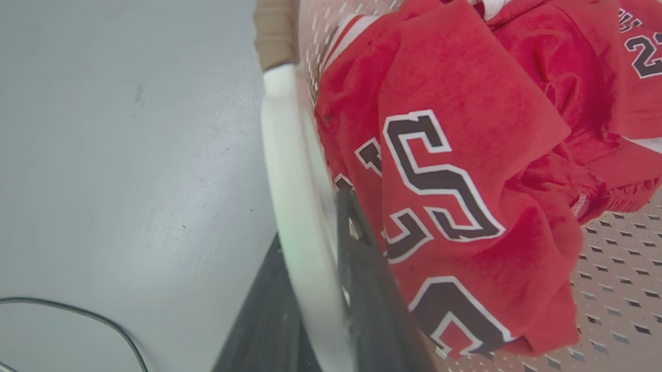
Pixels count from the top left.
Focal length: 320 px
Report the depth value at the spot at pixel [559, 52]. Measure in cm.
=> 21.6
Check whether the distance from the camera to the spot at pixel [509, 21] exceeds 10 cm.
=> yes
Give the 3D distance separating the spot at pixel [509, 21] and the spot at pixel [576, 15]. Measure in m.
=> 0.044
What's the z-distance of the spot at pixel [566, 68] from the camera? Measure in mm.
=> 219
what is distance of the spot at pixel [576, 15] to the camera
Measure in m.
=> 0.208
